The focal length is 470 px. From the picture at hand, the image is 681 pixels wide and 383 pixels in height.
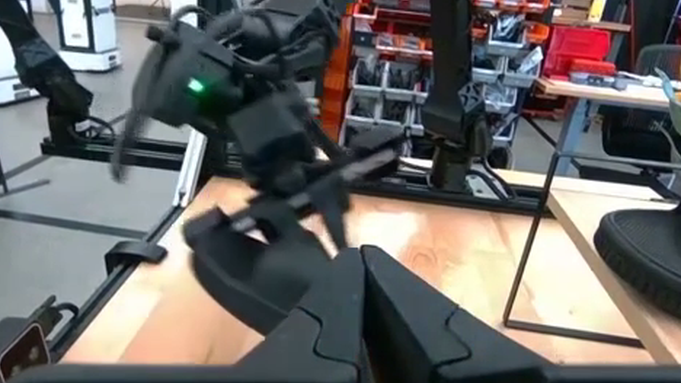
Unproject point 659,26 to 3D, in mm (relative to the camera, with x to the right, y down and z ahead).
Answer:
(2850, -1474, 4303)

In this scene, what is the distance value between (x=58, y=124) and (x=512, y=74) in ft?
6.42

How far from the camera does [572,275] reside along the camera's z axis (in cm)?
57.6

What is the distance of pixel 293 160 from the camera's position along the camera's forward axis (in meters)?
0.32

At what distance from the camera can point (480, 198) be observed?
2.283 ft

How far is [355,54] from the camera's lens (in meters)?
2.35

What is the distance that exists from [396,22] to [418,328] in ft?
7.62

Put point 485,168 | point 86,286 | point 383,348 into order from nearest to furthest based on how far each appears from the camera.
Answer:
1. point 383,348
2. point 485,168
3. point 86,286

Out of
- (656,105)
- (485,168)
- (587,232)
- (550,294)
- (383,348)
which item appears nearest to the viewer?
(383,348)

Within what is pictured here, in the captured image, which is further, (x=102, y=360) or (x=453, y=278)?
(x=453, y=278)

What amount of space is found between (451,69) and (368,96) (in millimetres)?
1742

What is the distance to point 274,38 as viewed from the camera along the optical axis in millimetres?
371

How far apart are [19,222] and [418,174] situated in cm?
193.2

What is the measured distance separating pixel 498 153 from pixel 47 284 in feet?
6.70

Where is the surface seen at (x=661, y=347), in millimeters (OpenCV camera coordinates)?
(160, 78, 242)

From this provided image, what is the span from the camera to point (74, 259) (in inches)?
68.33

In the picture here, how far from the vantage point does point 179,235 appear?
55.1 centimetres

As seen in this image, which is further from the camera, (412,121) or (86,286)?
(412,121)

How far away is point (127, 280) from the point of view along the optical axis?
465mm

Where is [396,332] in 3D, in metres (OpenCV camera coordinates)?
(0.009, 0.022, 0.075)

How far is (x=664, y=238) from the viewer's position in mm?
297

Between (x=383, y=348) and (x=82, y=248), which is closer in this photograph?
(x=383, y=348)

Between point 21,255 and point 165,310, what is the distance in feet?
5.50
